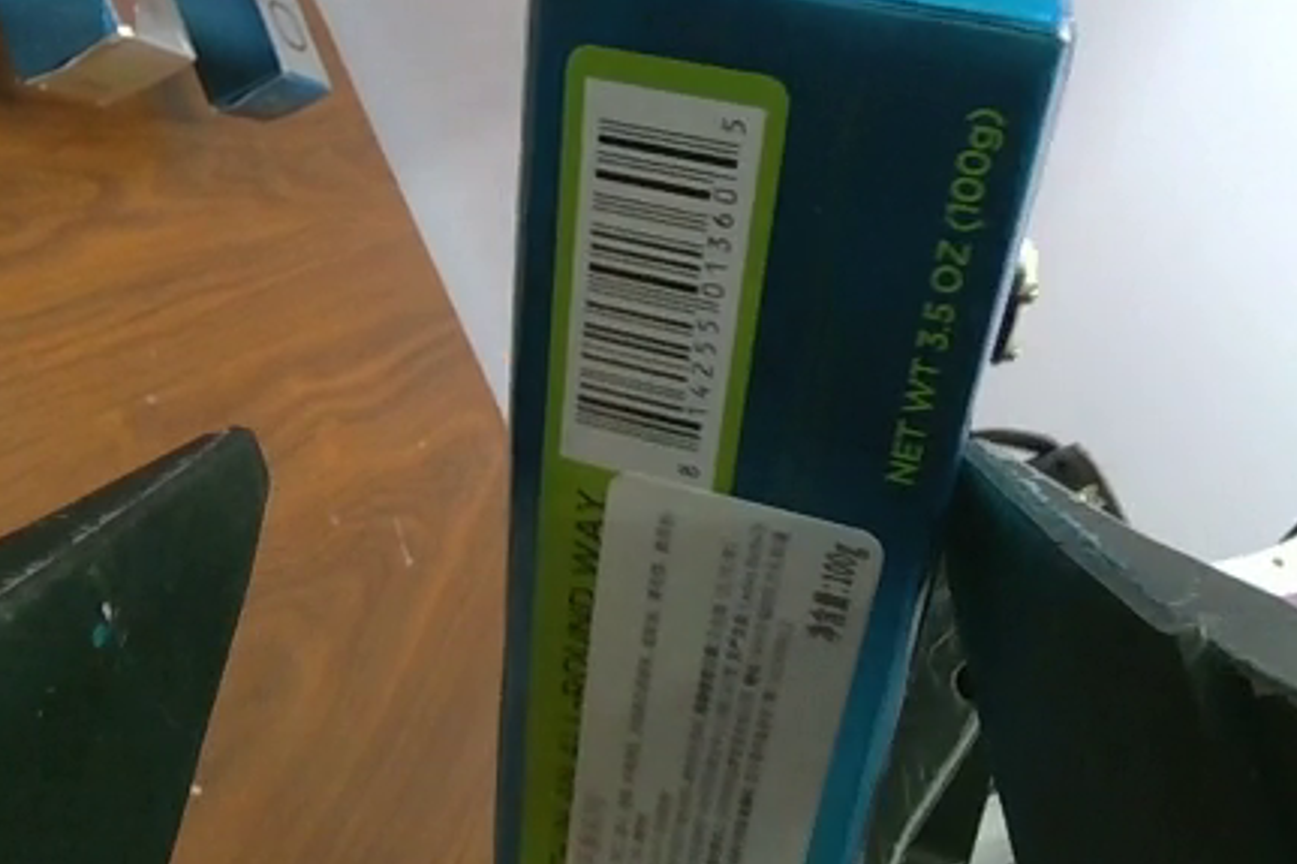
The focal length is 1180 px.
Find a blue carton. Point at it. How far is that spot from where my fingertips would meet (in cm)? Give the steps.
Where the fingertips would meet: at (595, 465), depth ≈ 14.8 cm
Blue carton: at (792, 97), depth ≈ 10.4 cm
Ahead = object depth - fingertip depth = 10.4 - 14.8 = -4.4 cm
Right of the fingertips ≈ 2.0 cm
Down from the fingertips ≈ -4.0 cm
Straight-line distance = √(ahead² + right² + down²) = √((-4.4)² + 2.0² + (-4.0)²) = 6.3 cm
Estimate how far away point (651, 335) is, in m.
0.119
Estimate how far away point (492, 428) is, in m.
0.768
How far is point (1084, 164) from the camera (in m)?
0.786
